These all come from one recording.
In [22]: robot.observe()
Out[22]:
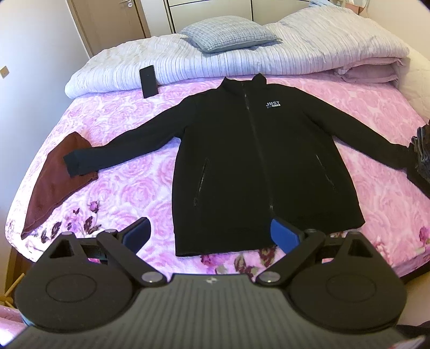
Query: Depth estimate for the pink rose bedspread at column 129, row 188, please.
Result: 52.6 centimetres
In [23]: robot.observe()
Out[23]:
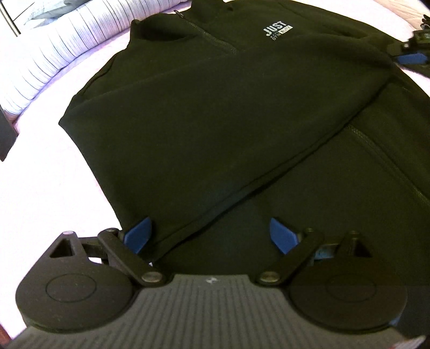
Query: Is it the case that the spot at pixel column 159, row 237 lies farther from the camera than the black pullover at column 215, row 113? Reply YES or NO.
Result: NO
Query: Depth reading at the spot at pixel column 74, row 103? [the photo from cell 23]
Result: 21.5 centimetres
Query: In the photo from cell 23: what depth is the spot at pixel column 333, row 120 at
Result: 15.9 centimetres
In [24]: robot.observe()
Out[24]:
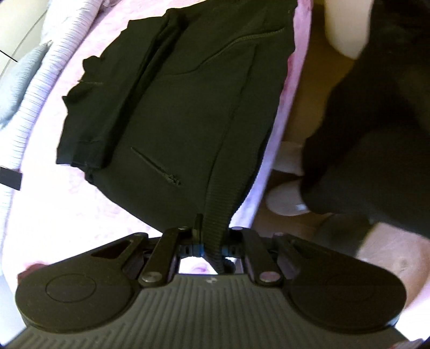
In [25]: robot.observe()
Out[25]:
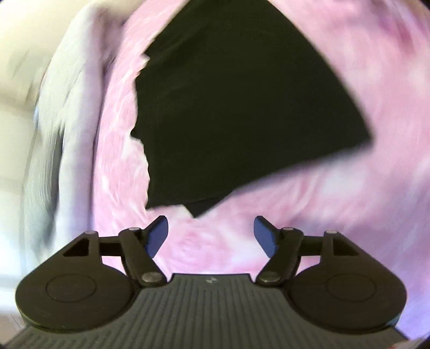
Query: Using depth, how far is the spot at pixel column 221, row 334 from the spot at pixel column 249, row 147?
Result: 22.4 centimetres
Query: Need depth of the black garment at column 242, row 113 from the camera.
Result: 25.5 centimetres
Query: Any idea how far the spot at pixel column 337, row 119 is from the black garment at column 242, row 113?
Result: 12.3 centimetres
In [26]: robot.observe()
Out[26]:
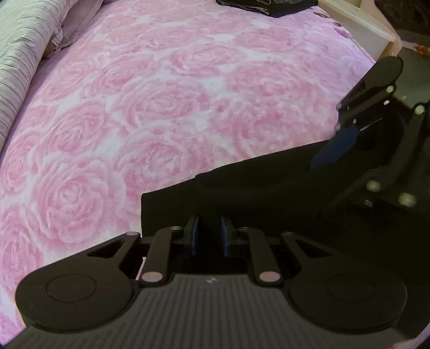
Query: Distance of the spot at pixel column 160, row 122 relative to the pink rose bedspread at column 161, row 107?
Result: 2.6 centimetres
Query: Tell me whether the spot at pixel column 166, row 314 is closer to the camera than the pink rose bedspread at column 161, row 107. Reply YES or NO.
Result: YES
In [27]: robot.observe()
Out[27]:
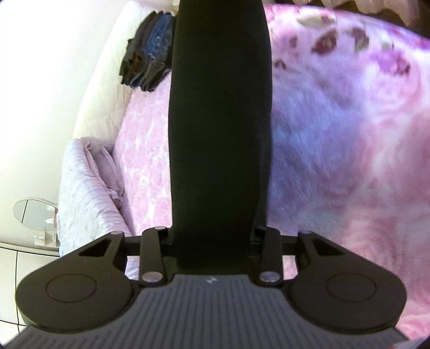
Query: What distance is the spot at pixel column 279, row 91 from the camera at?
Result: 31.3 centimetres
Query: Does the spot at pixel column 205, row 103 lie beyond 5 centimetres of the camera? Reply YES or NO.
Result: YES
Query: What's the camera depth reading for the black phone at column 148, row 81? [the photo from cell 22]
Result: 76.1 centimetres
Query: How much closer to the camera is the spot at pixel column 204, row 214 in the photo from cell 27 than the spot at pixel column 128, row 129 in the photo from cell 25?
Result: 39.0 centimetres
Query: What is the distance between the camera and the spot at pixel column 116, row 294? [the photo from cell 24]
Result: 5.4 centimetres
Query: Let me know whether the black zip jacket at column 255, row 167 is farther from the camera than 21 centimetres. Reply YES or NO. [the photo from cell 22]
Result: YES
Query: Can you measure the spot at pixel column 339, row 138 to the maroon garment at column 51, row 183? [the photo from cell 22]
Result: 96.7 centimetres
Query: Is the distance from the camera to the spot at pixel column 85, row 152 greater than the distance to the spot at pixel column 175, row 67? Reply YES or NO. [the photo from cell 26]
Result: NO
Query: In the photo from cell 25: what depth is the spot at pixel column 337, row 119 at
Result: 18.6 centimetres
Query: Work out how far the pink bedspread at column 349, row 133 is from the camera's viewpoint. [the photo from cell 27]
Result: 22.3 centimetres
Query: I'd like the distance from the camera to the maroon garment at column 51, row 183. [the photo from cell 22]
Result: 53.2 centimetres
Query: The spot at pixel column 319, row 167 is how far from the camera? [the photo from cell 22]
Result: 47.0 centimetres
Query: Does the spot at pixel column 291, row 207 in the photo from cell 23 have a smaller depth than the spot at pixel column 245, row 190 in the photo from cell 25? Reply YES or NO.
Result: YES
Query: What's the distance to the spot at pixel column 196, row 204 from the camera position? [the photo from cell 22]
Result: 47.2 centimetres
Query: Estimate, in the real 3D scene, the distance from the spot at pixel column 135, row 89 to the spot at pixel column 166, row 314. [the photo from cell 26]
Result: 29.3 centimetres
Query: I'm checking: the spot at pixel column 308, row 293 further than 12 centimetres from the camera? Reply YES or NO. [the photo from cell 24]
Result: NO
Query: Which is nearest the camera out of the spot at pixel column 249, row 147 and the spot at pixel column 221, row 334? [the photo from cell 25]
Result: the spot at pixel column 221, row 334
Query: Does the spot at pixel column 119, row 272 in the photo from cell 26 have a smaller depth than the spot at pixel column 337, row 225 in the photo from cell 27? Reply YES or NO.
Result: YES
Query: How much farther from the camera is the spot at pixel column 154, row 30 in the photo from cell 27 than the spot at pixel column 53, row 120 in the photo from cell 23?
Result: 35.2 centimetres
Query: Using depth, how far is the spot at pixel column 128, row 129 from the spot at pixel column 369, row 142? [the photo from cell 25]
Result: 51.5 centimetres
